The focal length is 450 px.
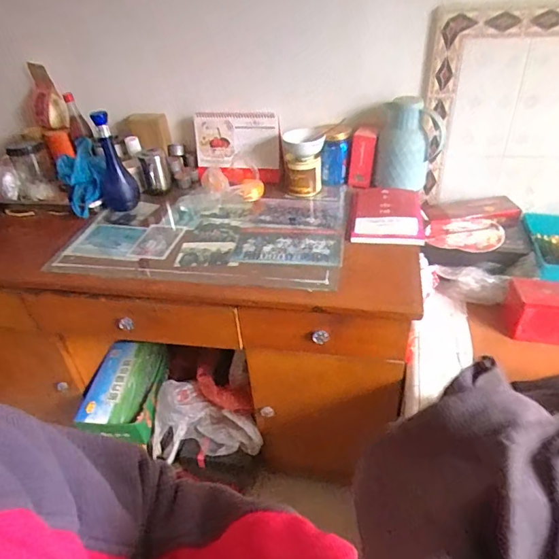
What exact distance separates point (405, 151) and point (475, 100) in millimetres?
217

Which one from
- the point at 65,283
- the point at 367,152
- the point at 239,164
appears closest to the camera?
the point at 65,283

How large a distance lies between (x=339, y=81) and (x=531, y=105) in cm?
50.4

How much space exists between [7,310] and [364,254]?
918 mm

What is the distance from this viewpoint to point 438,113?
3.803 feet

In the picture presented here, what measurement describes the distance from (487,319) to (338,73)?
2.554 feet

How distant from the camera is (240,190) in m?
1.197

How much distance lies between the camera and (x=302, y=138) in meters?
1.203

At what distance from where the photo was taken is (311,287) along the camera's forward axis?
37.46 inches

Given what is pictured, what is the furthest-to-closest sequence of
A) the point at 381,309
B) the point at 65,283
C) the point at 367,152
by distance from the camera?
1. the point at 367,152
2. the point at 65,283
3. the point at 381,309

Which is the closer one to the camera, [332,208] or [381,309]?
[381,309]

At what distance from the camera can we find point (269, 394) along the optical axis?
1.150m

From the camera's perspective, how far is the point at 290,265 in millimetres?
1013

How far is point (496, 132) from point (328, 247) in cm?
55.7

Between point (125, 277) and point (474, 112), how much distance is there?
0.950 meters

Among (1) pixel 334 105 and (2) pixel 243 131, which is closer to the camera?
(2) pixel 243 131

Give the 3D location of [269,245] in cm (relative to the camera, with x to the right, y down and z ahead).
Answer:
(-2.3, -8.1, 107.2)

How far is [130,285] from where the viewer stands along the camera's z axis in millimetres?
1017

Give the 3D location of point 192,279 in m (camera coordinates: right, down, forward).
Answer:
(-0.194, 0.001, 1.011)

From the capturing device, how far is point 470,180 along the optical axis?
4.173 ft

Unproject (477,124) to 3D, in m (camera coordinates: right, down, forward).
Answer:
(0.508, -0.400, 1.162)

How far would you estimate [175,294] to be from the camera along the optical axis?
0.993 meters

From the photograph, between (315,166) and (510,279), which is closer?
(510,279)
